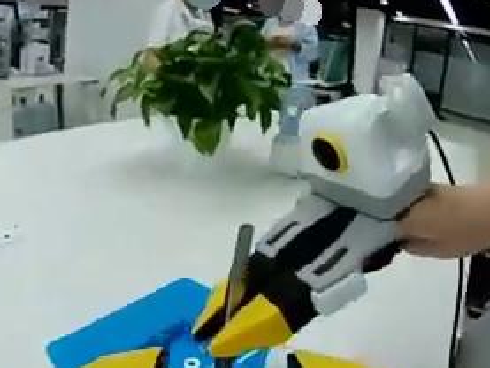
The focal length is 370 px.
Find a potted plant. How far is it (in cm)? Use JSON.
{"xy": [202, 82], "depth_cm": 67.5}
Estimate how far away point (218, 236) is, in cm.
56.4
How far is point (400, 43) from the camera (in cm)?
527.2
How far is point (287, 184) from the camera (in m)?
0.790
